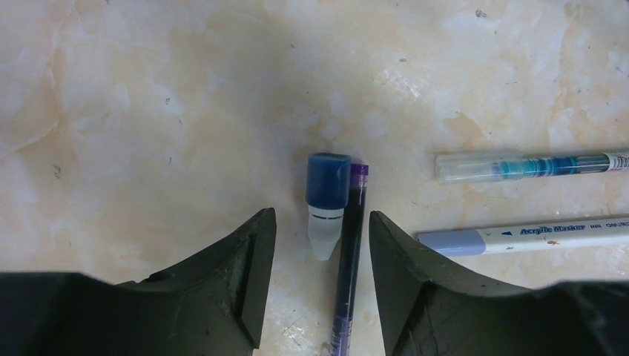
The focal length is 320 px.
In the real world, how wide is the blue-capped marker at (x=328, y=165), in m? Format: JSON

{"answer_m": 0.017}

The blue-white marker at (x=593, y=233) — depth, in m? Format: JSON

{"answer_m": 0.157}

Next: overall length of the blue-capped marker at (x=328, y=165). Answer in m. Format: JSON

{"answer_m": 0.052}

